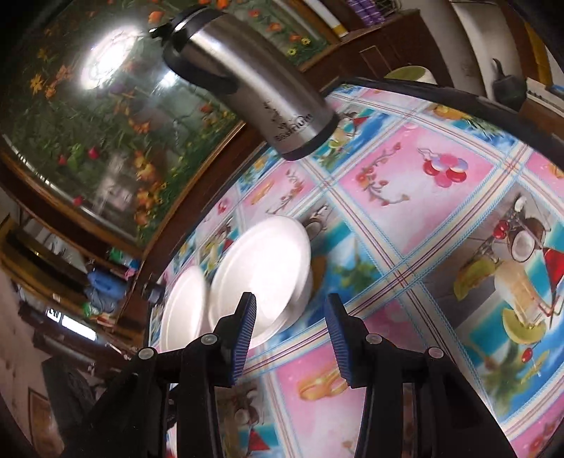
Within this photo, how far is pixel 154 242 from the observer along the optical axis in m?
1.209

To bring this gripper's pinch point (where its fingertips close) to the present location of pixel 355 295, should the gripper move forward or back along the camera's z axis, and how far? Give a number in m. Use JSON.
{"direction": "forward", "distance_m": 0.035}

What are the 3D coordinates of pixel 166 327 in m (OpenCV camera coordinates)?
(-0.186, 0.132, 0.277)

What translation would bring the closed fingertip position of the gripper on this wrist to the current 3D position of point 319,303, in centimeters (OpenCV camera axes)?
(2.7, 1.8, 5.4)

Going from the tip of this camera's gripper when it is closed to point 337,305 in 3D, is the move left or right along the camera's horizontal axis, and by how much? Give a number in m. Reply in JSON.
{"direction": "right", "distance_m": 0.024}

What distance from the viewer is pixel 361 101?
29.2 cm

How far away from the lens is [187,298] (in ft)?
0.945

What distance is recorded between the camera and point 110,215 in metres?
1.077

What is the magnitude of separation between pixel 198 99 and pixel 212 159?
354mm

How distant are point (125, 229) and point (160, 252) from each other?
1.025 feet

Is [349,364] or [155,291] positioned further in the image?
[155,291]

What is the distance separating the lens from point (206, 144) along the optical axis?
103.0 cm

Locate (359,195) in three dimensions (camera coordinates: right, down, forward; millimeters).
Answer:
(73, -47, 209)

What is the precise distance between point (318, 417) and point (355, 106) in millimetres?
406

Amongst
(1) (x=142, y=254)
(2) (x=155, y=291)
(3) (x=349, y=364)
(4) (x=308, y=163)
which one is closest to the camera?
(3) (x=349, y=364)

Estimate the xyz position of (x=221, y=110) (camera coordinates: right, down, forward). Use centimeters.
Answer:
(-34.6, -68.5, 94.4)

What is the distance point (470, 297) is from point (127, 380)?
18.3cm

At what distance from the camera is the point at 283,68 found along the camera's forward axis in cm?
22.6

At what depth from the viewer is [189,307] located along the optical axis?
0.950ft

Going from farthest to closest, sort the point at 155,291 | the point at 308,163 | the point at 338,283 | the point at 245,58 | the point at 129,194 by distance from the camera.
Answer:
the point at 129,194 → the point at 155,291 → the point at 308,163 → the point at 245,58 → the point at 338,283

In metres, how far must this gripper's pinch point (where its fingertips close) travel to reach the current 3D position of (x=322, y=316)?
0.060

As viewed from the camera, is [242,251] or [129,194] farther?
[129,194]

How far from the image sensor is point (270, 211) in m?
0.309

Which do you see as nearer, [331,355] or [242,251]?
[331,355]

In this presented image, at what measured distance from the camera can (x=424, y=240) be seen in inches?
5.56

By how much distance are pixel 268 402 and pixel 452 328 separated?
16.7 centimetres

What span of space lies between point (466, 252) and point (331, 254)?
121mm
